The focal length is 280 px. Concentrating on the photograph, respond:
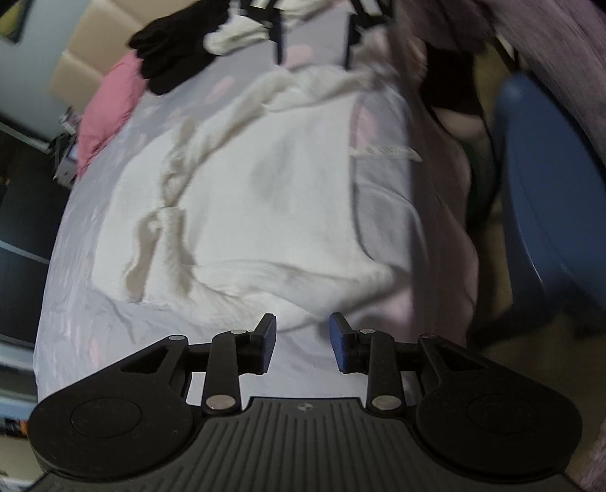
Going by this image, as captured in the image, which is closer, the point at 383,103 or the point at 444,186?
the point at 383,103

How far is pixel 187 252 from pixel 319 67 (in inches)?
9.36

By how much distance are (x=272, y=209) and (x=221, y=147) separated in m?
0.14

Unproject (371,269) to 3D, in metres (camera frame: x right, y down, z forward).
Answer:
(0.043, 0.011, 0.178)

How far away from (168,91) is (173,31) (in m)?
0.19

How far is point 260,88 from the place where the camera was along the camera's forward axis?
278 millimetres

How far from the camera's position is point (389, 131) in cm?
22.2

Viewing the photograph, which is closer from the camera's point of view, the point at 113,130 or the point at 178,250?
the point at 178,250

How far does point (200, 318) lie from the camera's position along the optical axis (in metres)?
0.21

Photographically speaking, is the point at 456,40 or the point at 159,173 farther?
the point at 159,173

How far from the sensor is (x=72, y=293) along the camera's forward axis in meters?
0.56

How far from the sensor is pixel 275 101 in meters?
0.28

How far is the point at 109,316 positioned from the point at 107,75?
1.03 meters

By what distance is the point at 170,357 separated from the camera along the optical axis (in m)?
0.08

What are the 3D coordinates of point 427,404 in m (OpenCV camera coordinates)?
(0.029, 0.036, 0.055)

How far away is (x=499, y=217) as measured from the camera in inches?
21.32

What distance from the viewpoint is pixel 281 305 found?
0.19m

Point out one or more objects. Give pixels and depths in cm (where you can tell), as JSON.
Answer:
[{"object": "white crinkled garment", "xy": [273, 189], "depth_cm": 24.3}, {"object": "pink pillow", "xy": [110, 106], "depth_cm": 77.6}, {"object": "lilac bed sheet", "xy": [76, 302], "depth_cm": 51.5}, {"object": "white label", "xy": [386, 151], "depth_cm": 21.5}, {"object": "blue chair", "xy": [548, 189]}]
